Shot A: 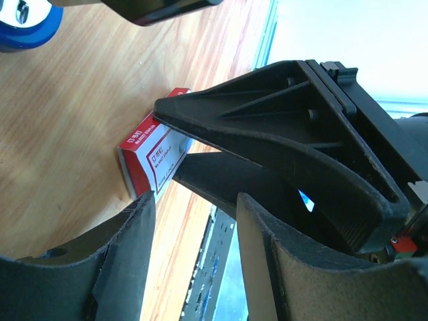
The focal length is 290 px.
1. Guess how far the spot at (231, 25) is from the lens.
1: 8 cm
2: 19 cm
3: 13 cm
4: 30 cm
4
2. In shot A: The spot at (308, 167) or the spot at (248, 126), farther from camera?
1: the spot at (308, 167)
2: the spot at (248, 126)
2
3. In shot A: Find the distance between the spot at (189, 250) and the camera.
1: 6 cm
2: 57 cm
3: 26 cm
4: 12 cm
3
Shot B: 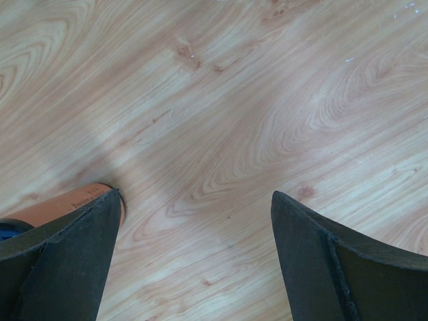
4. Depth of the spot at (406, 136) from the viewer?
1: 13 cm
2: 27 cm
2
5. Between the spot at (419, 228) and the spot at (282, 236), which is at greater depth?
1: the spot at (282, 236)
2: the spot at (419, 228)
2
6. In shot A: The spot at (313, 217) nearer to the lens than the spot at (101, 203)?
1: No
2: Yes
1
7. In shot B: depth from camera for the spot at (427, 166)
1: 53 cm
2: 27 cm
2
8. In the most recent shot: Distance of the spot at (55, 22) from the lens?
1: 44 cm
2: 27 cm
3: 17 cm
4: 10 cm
2
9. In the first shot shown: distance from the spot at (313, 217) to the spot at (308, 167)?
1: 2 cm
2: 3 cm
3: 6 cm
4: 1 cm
3
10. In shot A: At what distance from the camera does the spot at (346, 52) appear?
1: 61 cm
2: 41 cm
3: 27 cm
1
